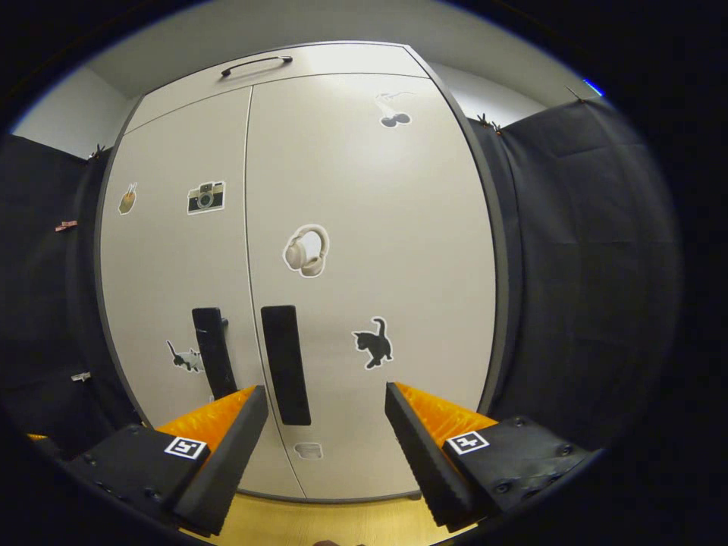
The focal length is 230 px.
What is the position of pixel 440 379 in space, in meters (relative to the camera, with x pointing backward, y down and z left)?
(-0.220, 0.131, -0.092)

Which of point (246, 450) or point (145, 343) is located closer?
point (246, 450)

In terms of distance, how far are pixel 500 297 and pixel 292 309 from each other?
0.731ft

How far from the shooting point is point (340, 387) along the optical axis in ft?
0.674

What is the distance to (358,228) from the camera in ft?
0.667

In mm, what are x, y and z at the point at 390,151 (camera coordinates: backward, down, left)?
(-204, -144, -35)

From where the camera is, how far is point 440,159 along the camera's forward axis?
0.690 feet

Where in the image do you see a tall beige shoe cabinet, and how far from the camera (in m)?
[321, 189], 0.197 m

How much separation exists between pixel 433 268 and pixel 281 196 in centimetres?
16.1

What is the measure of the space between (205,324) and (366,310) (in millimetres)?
145

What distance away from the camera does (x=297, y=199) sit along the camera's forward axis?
0.195 meters

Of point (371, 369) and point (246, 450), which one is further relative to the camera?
point (371, 369)

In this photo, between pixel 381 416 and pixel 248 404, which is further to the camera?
pixel 381 416

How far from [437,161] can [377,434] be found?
1.203 feet

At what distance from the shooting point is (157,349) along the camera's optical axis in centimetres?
17.0

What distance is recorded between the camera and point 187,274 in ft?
0.586

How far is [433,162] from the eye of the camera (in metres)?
0.209

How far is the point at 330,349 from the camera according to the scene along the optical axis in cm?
20.3
